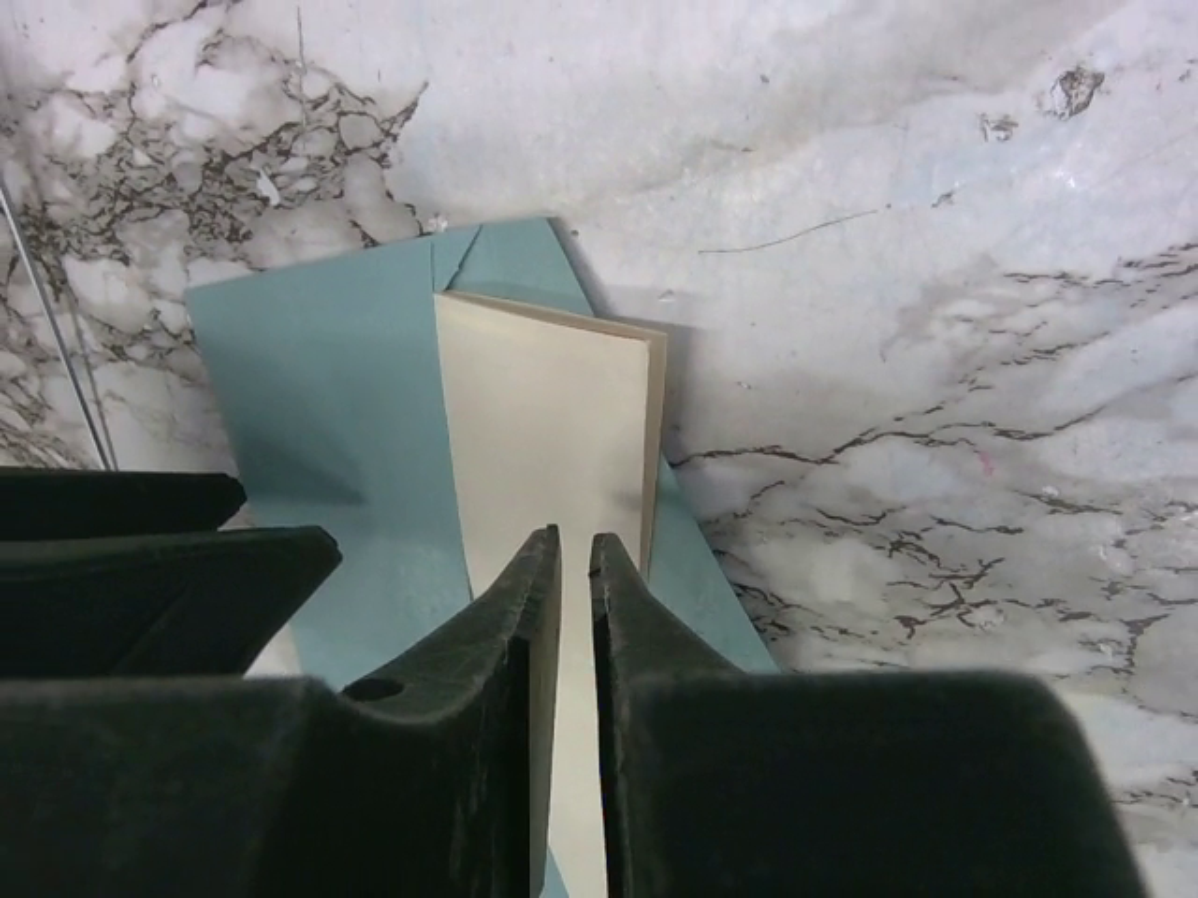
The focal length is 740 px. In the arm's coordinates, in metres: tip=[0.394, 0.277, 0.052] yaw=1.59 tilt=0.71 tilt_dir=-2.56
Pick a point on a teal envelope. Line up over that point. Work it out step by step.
Teal envelope: pixel (319, 350)
Spot straight below the gripper: (633, 502)
Gap right in the image: about -0.096 m
Gap up in the image: about 0.032 m
Image right, in the arm's axes = (cos(yaw), sin(yaw)) = (cos(1.59), sin(1.59)) = (-0.019, 1.000)
Image up, in the arm's axes = (-sin(yaw), cos(yaw)) = (-1.000, -0.019)
Move = gap right * image right + gap up * image up = -0.096 * (-0.019, 1.000) + 0.032 * (-1.000, -0.019) = (-0.030, -0.097) m
Target = tip + move = (0.394, 0.277) + (-0.030, -0.097) = (0.364, 0.180) m
Length of the move = sqrt((-0.030)^2 + (-0.097)^2) = 0.102 m
Lined up to begin with (within 0.02 m)? 0.102 >= 0.02, so no
